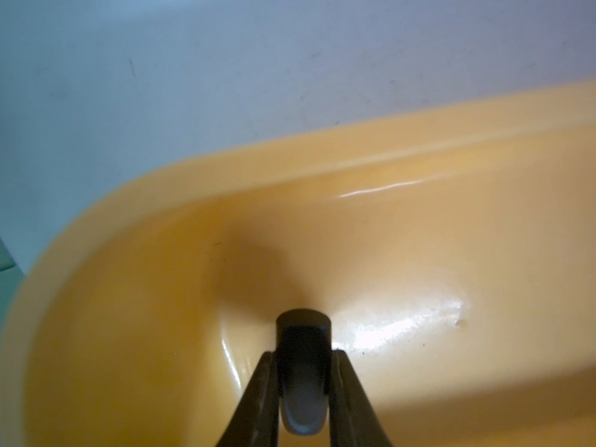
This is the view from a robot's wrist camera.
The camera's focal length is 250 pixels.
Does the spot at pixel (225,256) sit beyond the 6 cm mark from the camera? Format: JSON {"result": true}
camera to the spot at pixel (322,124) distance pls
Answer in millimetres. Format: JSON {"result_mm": 93}
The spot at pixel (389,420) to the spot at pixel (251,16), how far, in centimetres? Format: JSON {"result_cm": 17.2}
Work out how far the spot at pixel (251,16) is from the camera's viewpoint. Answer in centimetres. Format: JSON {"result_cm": 8.7}
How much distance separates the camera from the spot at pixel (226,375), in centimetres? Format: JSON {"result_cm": 11.6}
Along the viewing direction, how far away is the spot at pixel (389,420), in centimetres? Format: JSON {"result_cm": 12.1}
